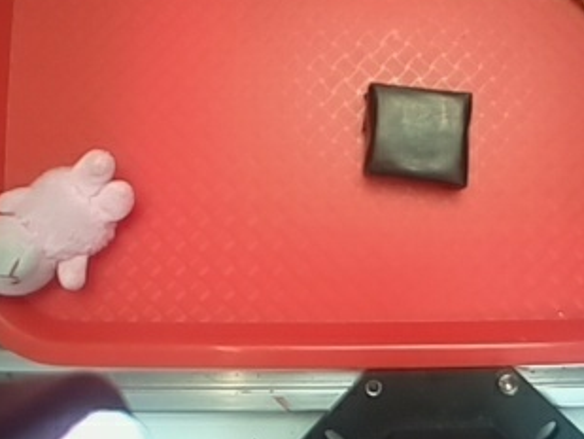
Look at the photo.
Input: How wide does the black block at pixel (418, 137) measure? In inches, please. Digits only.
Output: 1.7
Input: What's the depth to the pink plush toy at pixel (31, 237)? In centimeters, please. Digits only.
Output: 25.8
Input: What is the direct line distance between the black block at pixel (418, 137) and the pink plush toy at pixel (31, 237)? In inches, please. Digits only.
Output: 6.7
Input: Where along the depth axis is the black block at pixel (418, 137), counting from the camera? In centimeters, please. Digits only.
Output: 27.0
